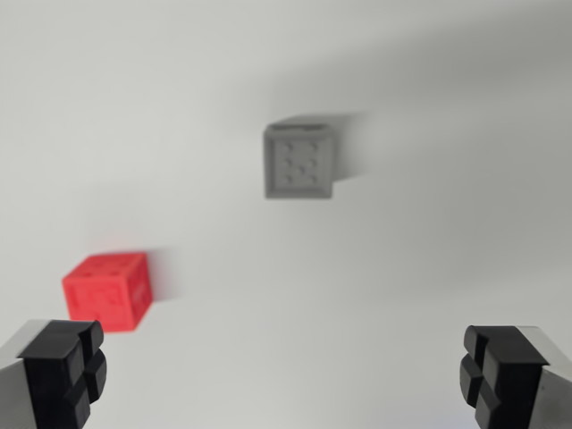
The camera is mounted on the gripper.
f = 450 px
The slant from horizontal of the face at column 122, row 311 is 8 degrees.
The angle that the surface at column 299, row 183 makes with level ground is 4 degrees.
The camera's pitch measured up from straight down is 16 degrees.
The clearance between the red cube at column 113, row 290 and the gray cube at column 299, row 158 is 0.138 meters.
